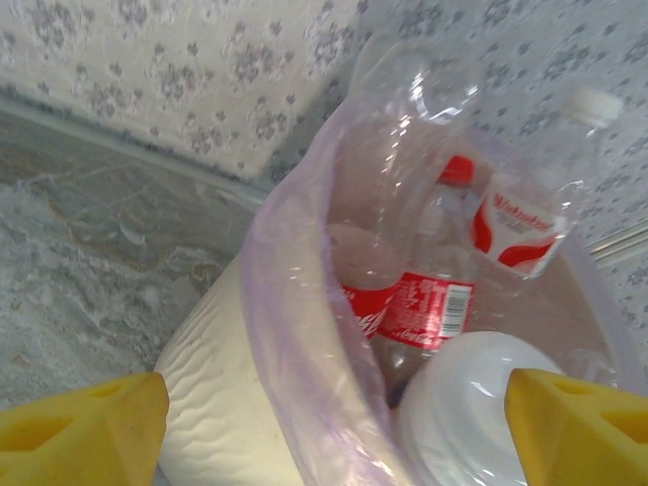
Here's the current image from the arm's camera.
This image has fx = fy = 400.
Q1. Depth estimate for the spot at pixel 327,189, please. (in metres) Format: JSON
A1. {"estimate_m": 0.160}

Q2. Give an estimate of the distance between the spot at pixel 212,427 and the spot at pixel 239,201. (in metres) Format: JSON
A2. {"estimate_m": 0.348}

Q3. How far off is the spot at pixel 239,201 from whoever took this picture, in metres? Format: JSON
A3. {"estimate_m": 0.536}

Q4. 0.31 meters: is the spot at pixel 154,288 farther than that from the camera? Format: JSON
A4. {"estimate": true}

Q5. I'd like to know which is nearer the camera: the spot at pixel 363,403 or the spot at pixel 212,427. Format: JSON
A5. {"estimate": "spot at pixel 363,403"}

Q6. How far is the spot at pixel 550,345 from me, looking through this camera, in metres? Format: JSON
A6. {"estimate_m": 0.298}

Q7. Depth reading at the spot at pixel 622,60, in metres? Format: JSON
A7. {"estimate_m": 0.447}

